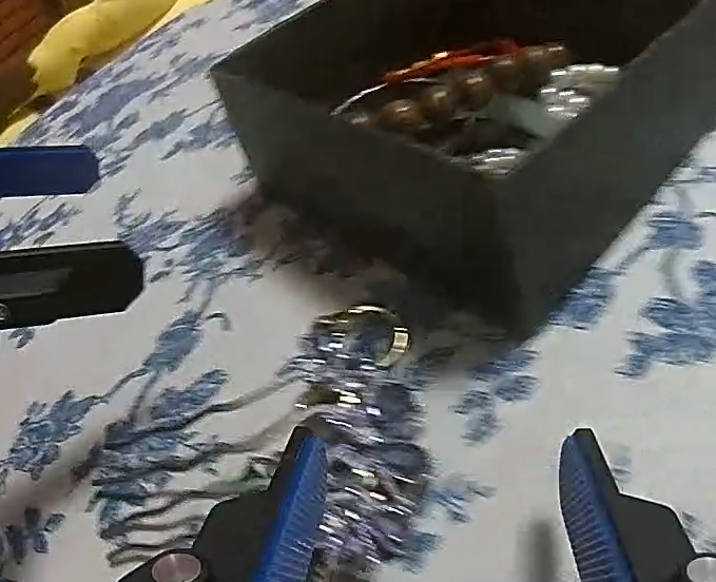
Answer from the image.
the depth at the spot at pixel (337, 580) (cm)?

around 14.0 centimeters

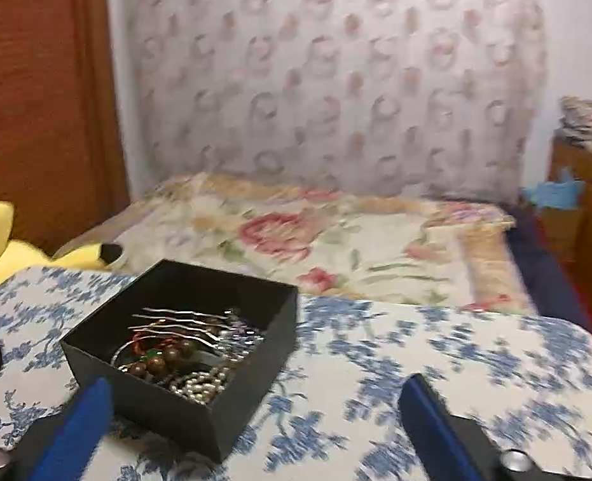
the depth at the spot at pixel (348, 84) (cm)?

around 192.2 centimeters

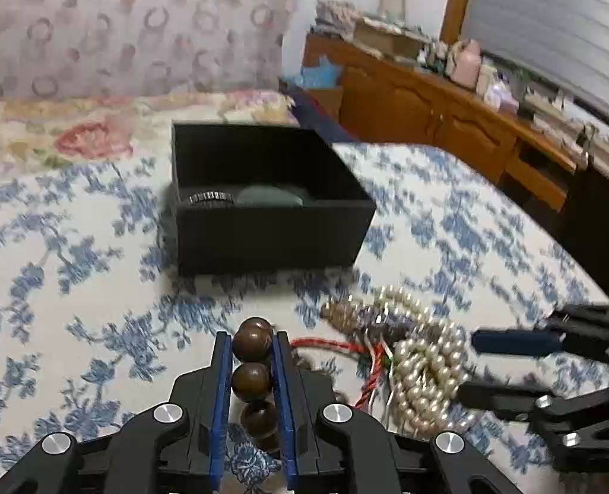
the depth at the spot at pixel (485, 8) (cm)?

around 149.5 centimeters

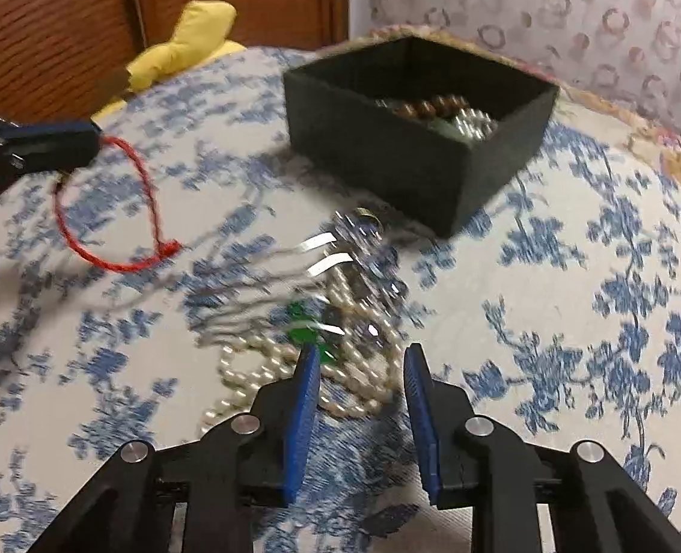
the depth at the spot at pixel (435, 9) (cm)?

around 163.8 centimeters

